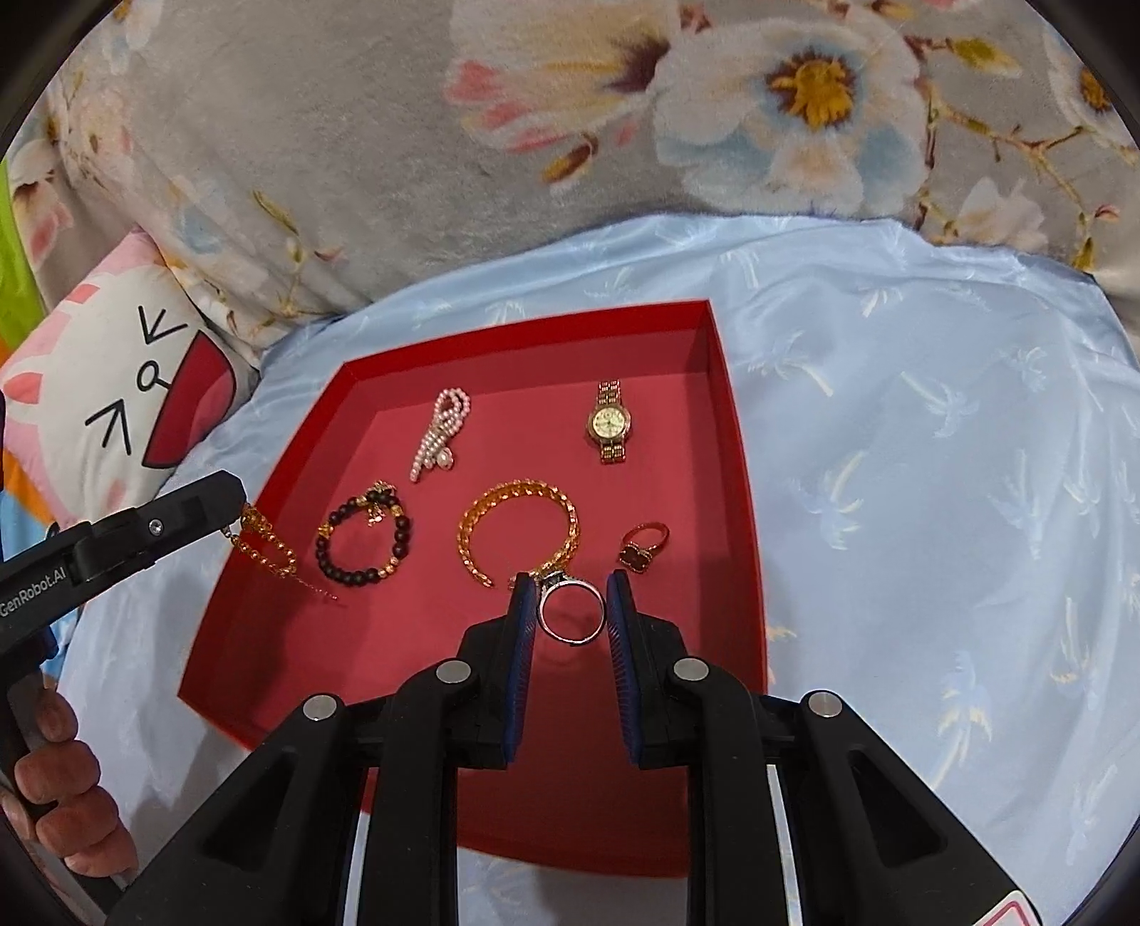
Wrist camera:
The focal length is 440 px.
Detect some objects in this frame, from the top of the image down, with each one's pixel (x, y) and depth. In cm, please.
- pearl bracelet: [451, 409], 26.1 cm
- gold wristwatch: [609, 424], 22.1 cm
- gold bangle: [503, 492], 22.0 cm
- black bead bracelet: [381, 498], 23.4 cm
- red box: [572, 797], 12.7 cm

